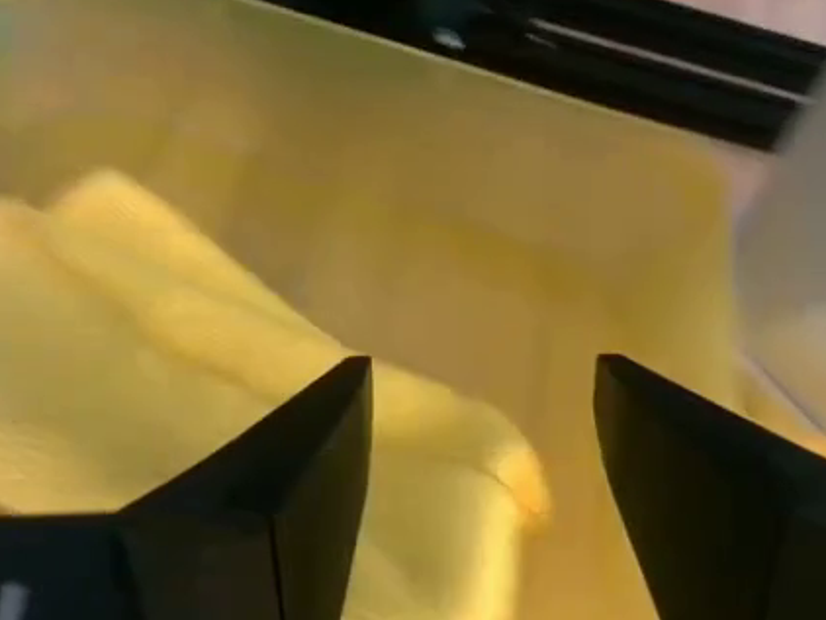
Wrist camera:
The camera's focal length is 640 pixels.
- Is the yellow towel at (51, 349) offset to the right relative to the end effector? Format: JSON
- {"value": false}
- Is advancing the gripper 0.02m too little to take its fingertips up to the yellow towel at (51, 349)? Format: JSON
- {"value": true}
